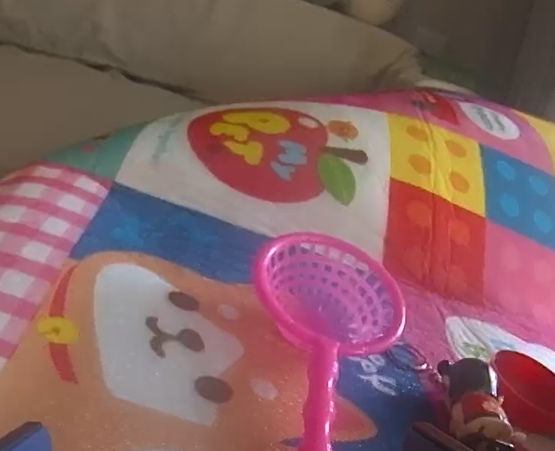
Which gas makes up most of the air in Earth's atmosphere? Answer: Nitrogen makes up most of Earth's air.
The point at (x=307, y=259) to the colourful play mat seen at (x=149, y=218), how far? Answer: My estimate is 11.0 cm.
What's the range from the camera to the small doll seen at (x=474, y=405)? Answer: It's roughly 24.7 cm from the lens.
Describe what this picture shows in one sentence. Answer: A pink net-like plastic scoop, a small figure and a red bowl-like item are on a colourful surface printed with a cartoon animal, an apple and bright patches, with a beige cushioned surface behind.
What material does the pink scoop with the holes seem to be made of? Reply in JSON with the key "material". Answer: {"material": "plastic"}
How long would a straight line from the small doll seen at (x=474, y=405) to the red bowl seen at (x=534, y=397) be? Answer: ~7.9 cm
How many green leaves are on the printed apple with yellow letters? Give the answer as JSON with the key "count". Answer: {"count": 1}
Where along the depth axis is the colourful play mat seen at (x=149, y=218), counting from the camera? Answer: Somewhere near 35.4 cm.
